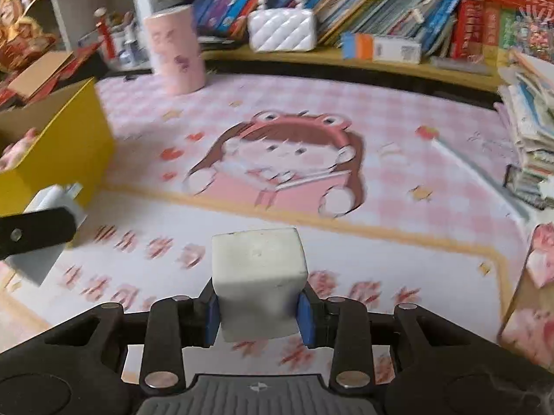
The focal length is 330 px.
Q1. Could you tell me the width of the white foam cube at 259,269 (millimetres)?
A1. 34 millimetres

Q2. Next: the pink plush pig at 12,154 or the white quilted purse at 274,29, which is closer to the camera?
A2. The pink plush pig is the nearer one.

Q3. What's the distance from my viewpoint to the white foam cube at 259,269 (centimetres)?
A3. Its depth is about 11.7 centimetres.

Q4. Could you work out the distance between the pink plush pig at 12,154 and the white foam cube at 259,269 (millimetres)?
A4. 446 millimetres or so.

